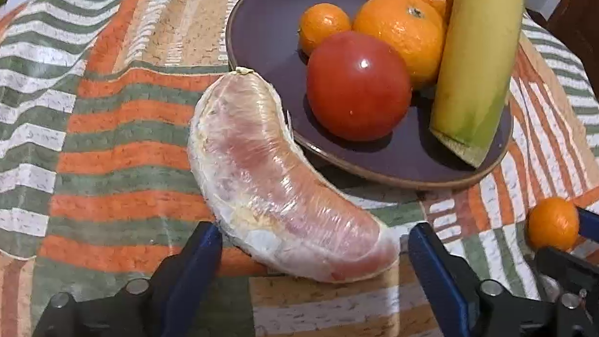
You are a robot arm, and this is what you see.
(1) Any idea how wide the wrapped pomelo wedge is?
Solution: 0.044 meters
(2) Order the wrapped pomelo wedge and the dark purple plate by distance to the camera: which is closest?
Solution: The wrapped pomelo wedge
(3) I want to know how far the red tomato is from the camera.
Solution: 0.116 meters
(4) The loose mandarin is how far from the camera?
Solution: 0.127 meters
